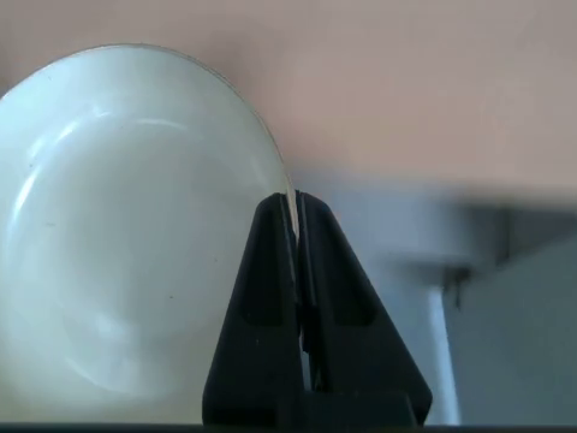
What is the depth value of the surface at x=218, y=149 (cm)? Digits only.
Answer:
15
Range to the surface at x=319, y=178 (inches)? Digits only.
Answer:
10
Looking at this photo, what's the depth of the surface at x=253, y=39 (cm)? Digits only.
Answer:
30
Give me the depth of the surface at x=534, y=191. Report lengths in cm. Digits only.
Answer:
24
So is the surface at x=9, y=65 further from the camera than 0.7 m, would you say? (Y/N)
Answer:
N
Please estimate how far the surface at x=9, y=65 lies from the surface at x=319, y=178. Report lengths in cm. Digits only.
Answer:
30
